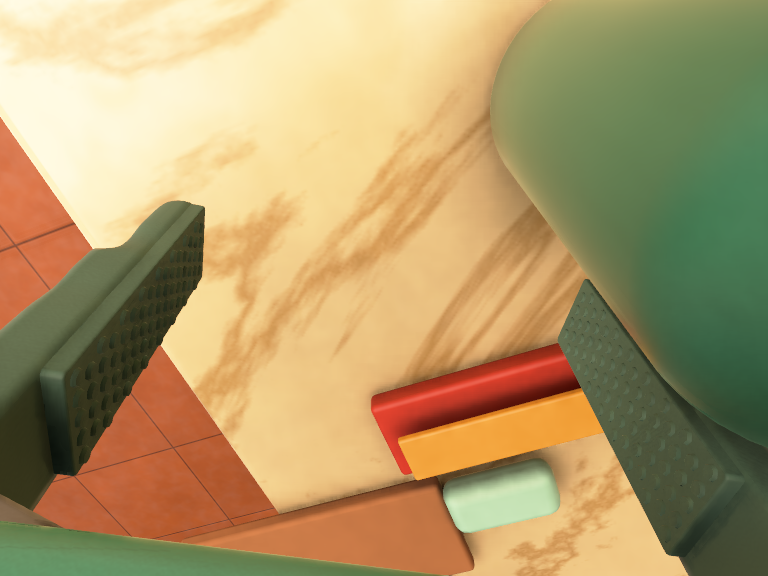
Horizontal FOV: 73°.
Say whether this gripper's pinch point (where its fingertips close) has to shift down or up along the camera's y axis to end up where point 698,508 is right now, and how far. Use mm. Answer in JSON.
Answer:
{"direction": "down", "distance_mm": 41}

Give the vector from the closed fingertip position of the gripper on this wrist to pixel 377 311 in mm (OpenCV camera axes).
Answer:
(-6, 13, 88)

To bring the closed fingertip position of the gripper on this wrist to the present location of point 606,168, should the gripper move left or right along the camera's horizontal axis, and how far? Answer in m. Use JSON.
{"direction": "right", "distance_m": 0.036}

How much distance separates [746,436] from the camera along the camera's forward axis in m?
0.082

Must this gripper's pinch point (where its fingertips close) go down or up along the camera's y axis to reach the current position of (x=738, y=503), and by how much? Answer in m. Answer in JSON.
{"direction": "down", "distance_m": 0.039}

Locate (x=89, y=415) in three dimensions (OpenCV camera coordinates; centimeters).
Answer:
(-4.9, 2.1, 8.6)

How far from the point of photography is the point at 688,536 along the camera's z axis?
0.093 m

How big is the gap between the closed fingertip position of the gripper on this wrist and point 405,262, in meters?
0.077

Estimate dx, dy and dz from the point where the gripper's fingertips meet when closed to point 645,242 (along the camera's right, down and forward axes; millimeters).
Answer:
(36, -4, -69)

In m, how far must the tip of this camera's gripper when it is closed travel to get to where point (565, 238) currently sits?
0.048

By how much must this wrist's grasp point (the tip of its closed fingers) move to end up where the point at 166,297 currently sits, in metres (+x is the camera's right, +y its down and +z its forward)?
(-0.052, 0.005, -0.030)

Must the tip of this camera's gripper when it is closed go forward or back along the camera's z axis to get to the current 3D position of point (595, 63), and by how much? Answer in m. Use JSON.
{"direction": "back", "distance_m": 0.037}

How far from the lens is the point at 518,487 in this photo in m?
0.268

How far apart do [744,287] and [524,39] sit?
12.5 cm

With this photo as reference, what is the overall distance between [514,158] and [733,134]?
94 mm

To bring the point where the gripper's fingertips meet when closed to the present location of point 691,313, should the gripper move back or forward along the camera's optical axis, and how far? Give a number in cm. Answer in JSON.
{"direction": "back", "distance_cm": 7.4}

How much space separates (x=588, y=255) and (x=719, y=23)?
43 millimetres

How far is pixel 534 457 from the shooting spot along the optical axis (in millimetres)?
281

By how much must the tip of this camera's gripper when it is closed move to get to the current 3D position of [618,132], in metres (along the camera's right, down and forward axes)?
(0.038, -0.024, -0.056)

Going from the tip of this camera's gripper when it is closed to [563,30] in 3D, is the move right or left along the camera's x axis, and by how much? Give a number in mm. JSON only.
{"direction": "right", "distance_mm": 45}
